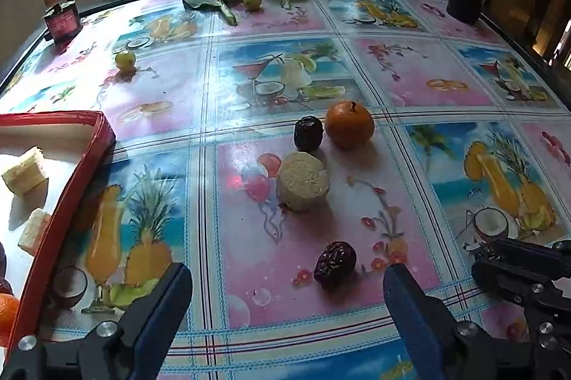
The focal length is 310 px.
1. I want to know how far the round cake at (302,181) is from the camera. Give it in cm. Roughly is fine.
17 centimeters
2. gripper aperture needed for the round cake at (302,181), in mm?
29 millimeters
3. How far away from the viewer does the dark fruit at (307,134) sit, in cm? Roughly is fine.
19 centimeters
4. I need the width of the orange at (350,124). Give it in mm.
33 millimeters
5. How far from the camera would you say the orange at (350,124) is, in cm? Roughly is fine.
19 centimeters
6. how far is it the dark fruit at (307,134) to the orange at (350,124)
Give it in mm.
29 millimeters
